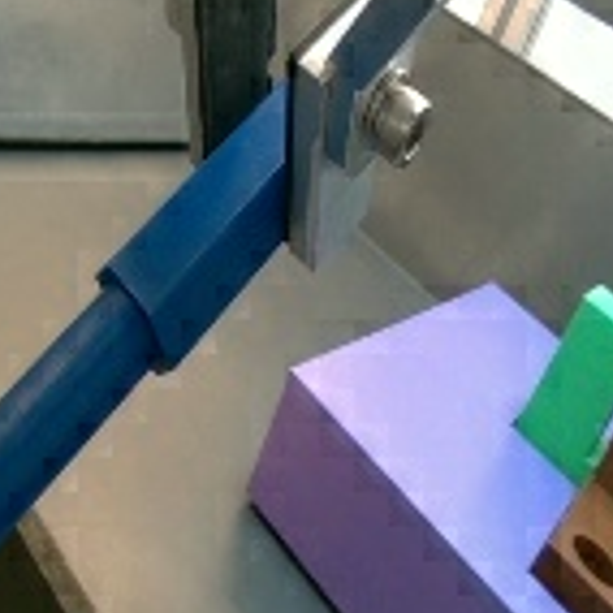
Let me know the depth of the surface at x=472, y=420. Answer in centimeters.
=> Looks like 30.6 centimeters.
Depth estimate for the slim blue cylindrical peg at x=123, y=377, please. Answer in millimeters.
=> Roughly 121 millimeters from the viewpoint.
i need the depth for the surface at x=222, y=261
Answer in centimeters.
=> 13.0 centimeters from the camera.
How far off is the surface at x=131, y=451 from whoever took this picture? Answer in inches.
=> It's 10.8 inches away.
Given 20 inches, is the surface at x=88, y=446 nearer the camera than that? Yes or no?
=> yes
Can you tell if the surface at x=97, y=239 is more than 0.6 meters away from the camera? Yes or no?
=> no
